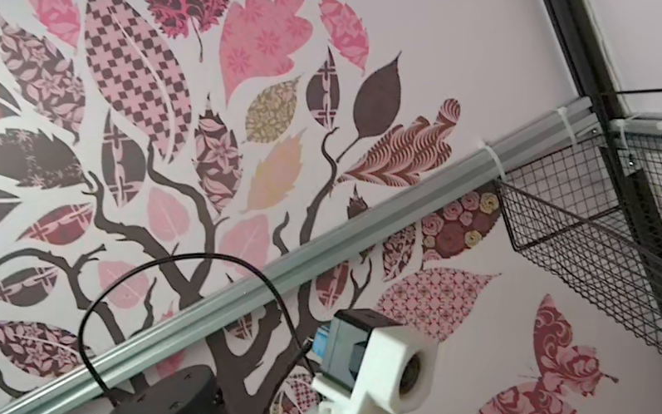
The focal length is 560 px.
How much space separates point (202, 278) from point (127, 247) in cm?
8.5

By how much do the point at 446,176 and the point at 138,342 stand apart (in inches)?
14.60

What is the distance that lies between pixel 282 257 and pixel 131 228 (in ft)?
0.542

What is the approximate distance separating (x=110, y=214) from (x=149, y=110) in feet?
0.368

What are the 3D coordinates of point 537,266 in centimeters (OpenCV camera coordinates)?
(25.5, 6.6, 66.6)

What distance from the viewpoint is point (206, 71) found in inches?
24.15

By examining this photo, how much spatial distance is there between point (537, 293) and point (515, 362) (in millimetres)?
86

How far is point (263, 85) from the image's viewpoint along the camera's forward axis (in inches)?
24.33

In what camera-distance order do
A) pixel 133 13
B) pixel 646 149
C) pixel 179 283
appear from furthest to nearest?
pixel 179 283
pixel 133 13
pixel 646 149

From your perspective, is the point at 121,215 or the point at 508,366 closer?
the point at 121,215

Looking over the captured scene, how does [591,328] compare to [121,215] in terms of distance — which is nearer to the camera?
[121,215]

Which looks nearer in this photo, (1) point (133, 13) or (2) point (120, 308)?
(1) point (133, 13)

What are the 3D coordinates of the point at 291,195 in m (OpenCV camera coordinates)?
(-0.042, -0.015, 0.640)

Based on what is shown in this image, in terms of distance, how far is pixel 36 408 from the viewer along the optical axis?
646 mm

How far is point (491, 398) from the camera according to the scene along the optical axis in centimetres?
69.3

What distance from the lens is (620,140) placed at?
0.591 m

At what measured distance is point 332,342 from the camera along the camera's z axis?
28.0 centimetres

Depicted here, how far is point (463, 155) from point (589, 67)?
0.170 m

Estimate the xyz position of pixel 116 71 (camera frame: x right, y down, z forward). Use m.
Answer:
(-0.223, -0.136, 0.611)

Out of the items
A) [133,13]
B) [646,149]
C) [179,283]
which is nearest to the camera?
[646,149]

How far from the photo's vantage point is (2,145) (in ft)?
2.033

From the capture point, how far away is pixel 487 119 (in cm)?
63.2

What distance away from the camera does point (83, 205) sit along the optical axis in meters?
0.633
